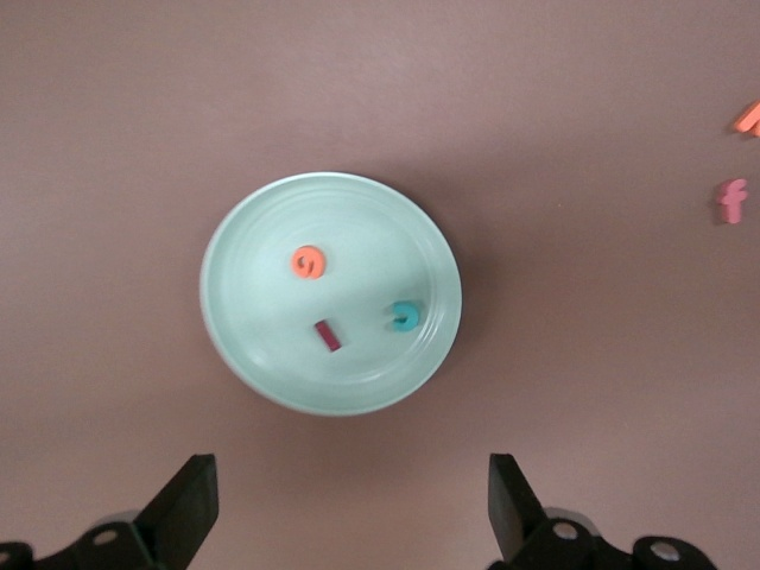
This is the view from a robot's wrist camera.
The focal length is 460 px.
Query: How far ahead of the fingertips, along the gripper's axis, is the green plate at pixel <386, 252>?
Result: Estimated 20.0 cm.
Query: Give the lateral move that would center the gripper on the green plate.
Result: Just about 1.2 cm right.
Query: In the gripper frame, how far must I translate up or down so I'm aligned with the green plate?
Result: Target offset 7.4 cm up.
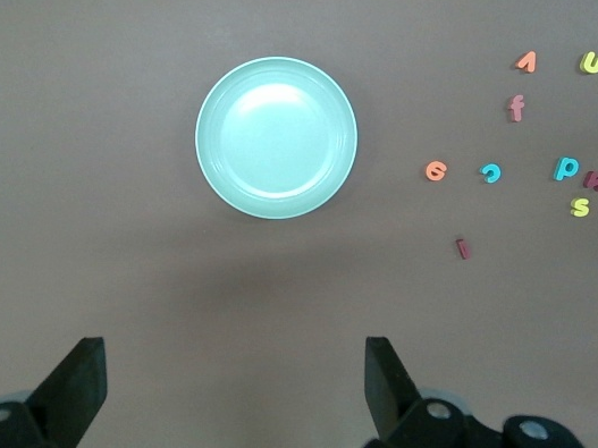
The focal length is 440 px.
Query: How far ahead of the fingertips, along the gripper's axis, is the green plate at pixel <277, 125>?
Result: Estimated 40.0 cm.
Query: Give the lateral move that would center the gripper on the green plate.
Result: Just about 2.6 cm right.
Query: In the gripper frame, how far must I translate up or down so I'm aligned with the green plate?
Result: Target offset 9.7 cm up.
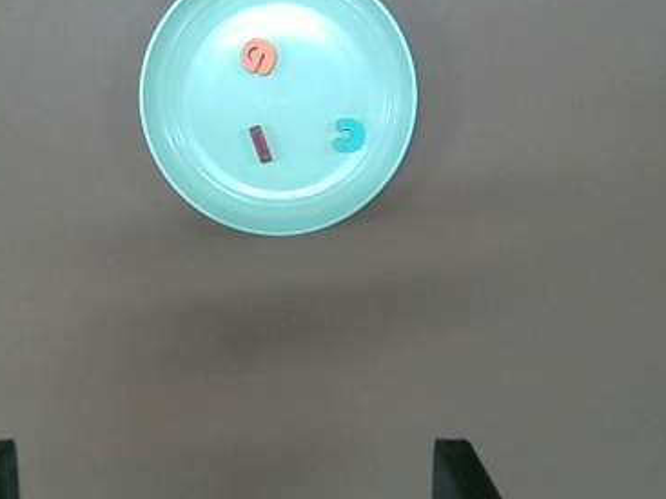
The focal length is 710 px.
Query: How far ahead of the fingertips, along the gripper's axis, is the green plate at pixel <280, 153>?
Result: Estimated 36.8 cm.
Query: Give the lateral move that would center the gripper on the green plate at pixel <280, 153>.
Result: Just about 1.6 cm right.
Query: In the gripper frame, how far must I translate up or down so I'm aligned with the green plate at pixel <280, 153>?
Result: Target offset 5.7 cm up.
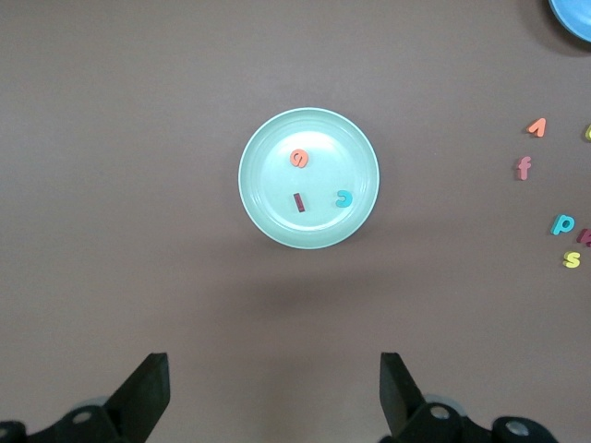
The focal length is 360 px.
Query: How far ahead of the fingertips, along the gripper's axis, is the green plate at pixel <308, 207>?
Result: Estimated 37.0 cm.
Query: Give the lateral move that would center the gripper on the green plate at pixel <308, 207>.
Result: Just about 2.5 cm right.
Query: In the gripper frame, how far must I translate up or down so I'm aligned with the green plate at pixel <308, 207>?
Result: Target offset 5.7 cm up.
